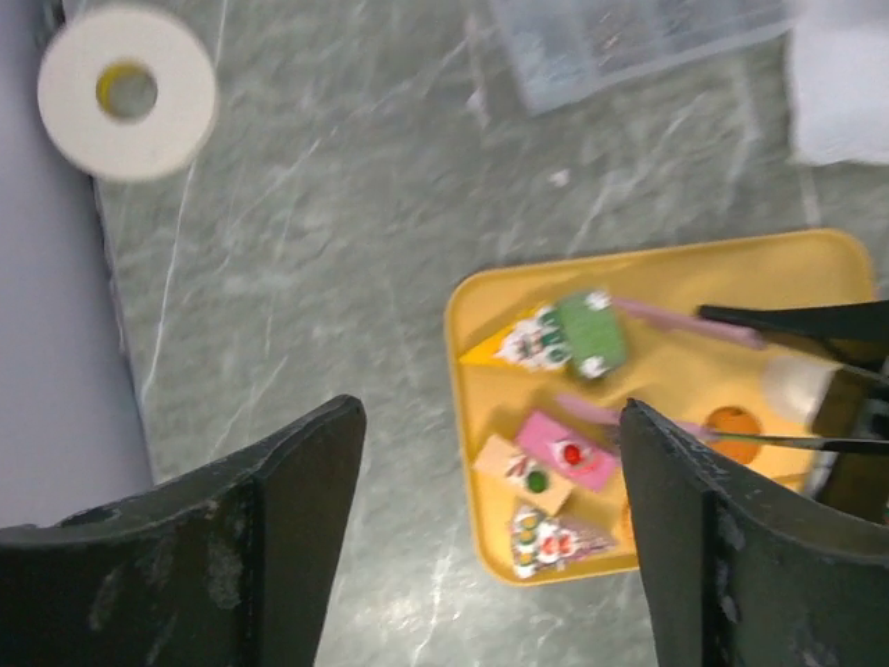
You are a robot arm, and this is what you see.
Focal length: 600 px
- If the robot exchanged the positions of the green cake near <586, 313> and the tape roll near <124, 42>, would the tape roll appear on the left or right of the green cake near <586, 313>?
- Right.
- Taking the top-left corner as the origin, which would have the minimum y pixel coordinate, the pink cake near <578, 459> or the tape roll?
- The tape roll.
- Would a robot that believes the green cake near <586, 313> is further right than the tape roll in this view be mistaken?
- No.
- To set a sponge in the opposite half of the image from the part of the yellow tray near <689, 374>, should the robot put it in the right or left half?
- Left.
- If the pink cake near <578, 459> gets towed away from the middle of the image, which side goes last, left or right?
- Left.
